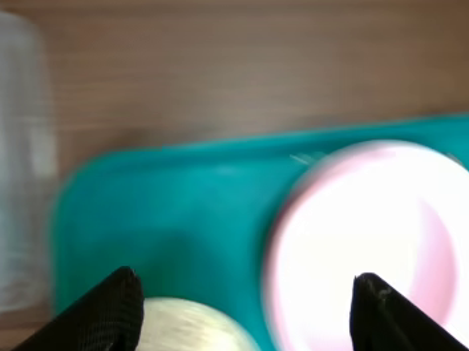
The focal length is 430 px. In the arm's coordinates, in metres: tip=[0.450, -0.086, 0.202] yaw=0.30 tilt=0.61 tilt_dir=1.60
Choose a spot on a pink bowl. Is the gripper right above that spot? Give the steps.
Pink bowl: pixel (393, 216)
Where the gripper would land: (192, 223)
Offset right in the picture ≈ 0.145 m
Offset up in the picture ≈ 0.005 m
Picture right, in the arm's axes = (cos(yaw), sin(yaw)) = (cos(0.30), sin(0.30)) = (0.955, 0.296)
Picture up, in the arm's axes = (-sin(yaw), cos(yaw)) = (-0.296, 0.955)
Move = offset right × picture right + offset up × picture up = 0.145 × (0.955, 0.296) + 0.005 × (-0.296, 0.955) = (0.137, 0.048) m
New position = tip + move = (0.450, -0.086) + (0.137, 0.048) = (0.587, -0.038) m
Distance to move = √(0.137² + 0.048²) = 0.145 m
Lined up (within 0.02 m)? 0.145 ≥ 0.02, so no
